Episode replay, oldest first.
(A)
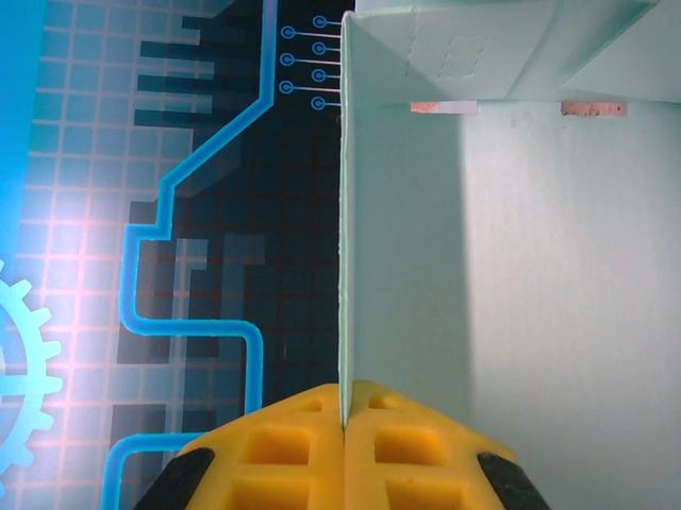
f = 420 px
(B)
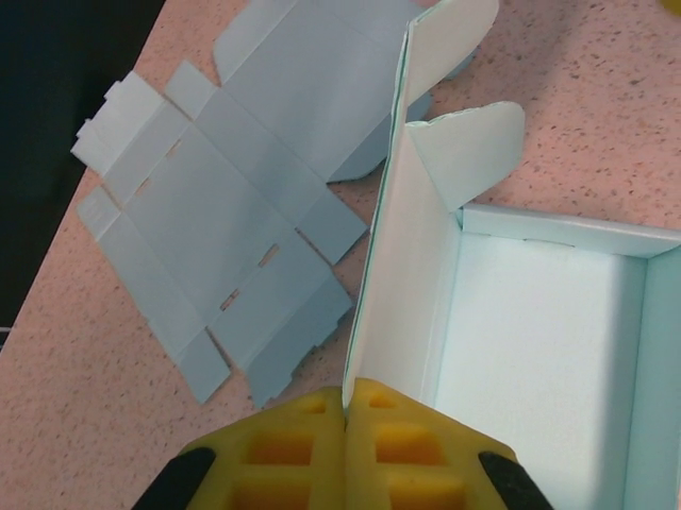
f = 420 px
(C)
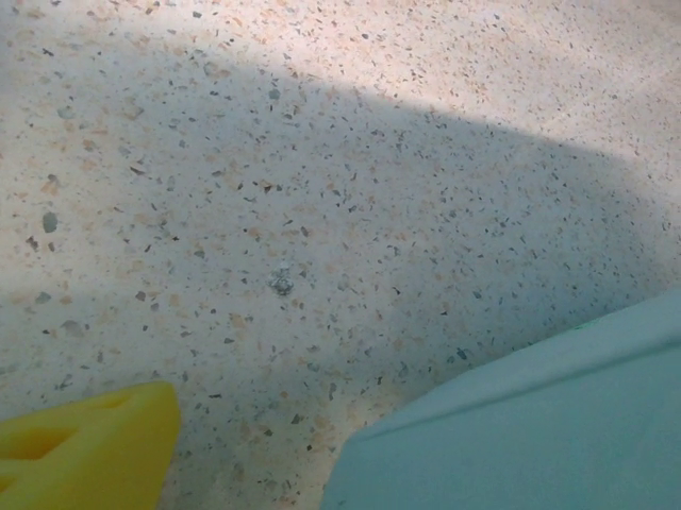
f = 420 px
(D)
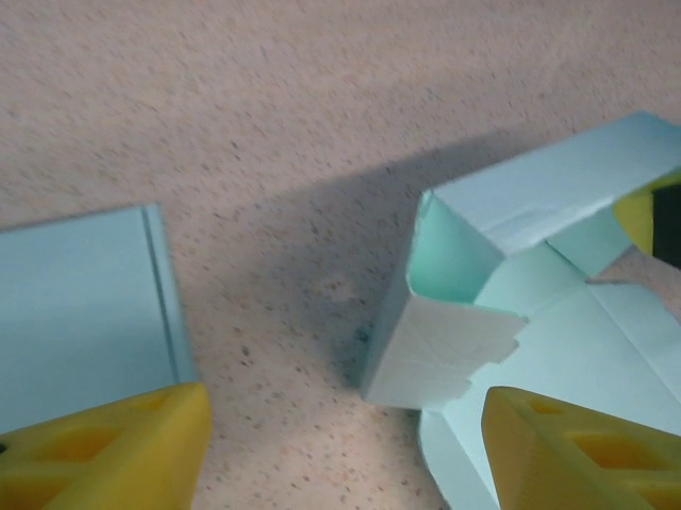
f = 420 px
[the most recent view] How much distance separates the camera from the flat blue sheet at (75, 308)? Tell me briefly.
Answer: It's about 17.2 cm away.
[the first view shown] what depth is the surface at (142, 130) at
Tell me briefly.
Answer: Roughly 46.9 cm.
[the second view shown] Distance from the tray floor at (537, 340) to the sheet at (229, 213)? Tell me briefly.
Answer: I'd say 23.4 cm.
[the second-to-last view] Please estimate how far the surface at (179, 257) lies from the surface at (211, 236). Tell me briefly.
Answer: Roughly 1.1 cm.
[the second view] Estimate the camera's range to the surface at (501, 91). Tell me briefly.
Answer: Its depth is about 26.7 cm.
